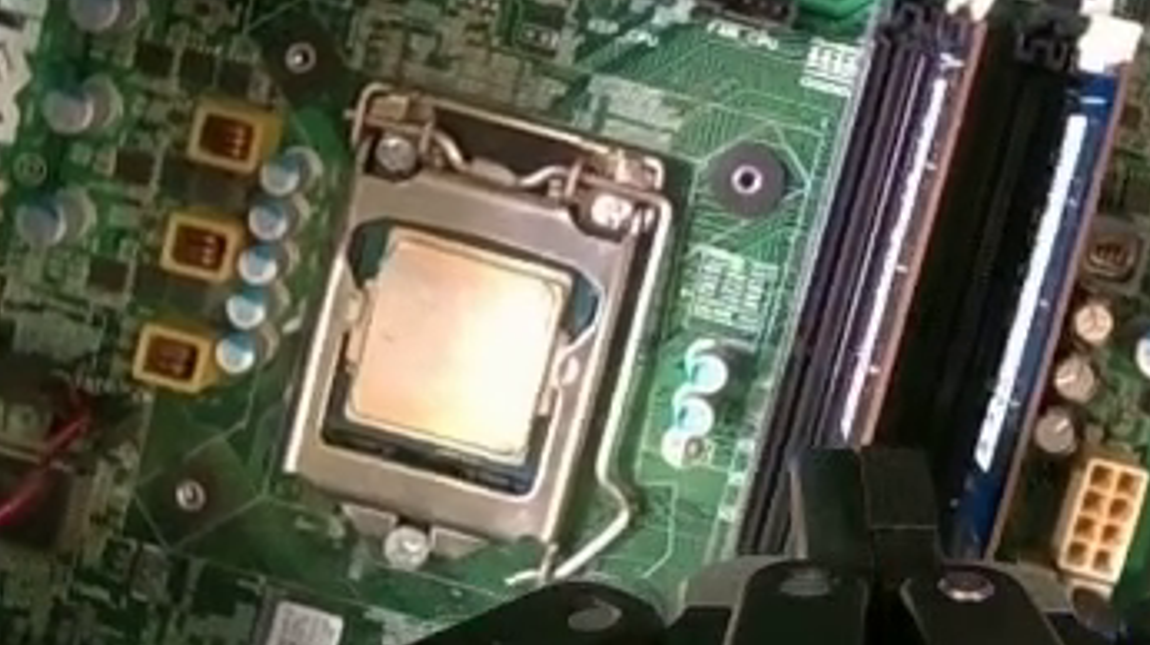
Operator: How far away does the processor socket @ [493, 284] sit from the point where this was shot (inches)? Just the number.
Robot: 8.2
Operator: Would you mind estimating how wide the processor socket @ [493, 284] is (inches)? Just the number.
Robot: 2.0
